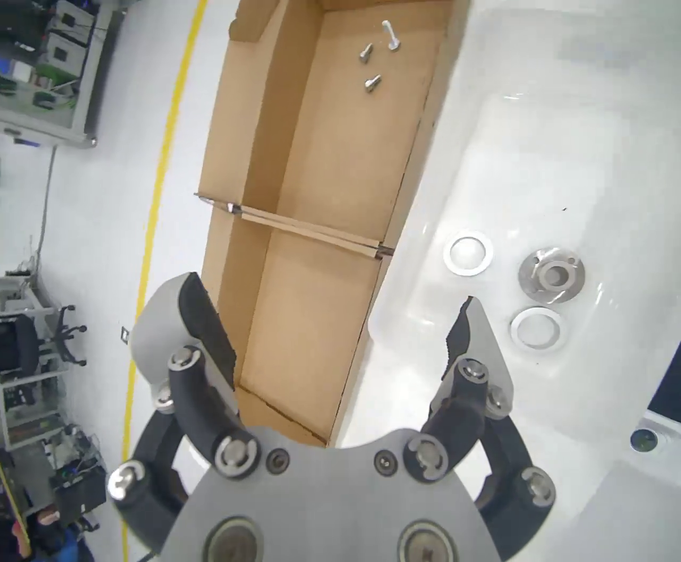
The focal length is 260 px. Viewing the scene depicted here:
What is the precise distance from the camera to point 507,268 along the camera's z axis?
26.8cm

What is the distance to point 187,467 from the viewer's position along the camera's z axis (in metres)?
1.731

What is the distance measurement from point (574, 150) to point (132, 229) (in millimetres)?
2495

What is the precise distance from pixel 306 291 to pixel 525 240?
27.9cm

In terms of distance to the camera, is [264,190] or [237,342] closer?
[264,190]

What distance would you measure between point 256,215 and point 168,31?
7.950ft

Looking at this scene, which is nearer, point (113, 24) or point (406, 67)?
point (406, 67)

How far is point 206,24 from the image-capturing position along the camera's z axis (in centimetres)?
149.3

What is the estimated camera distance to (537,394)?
260 millimetres

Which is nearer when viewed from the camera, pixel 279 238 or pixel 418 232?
pixel 418 232

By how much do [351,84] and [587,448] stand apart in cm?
51.5

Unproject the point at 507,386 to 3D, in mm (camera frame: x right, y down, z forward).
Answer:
(59, 34, 82)

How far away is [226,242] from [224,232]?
2.1cm

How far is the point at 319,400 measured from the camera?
0.382m

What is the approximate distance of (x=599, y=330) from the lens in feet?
0.765

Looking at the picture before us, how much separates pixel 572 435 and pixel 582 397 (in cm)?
4.4

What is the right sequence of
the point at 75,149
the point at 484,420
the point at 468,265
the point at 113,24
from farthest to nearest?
the point at 75,149 → the point at 113,24 → the point at 468,265 → the point at 484,420

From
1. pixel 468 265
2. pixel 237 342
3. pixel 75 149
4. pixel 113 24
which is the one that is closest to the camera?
pixel 468 265

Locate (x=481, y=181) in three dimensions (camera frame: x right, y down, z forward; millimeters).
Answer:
(165, -115, 274)

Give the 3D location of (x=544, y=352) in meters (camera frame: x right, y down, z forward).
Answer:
(0.212, 0.067, 0.245)

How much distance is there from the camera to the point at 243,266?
39.8 cm

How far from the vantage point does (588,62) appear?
221mm

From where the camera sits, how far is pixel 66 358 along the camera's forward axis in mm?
2478
